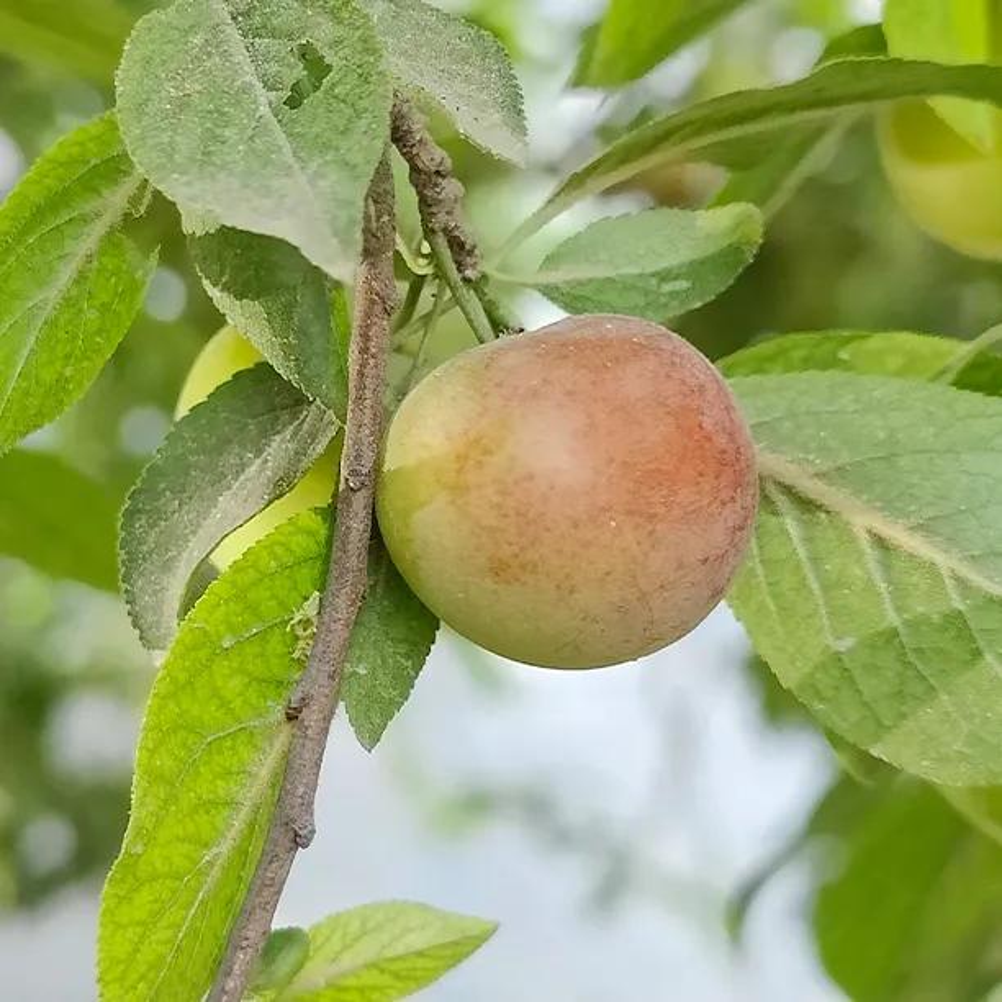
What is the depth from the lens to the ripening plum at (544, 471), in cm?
28.4
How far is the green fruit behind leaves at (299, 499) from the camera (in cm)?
34.3
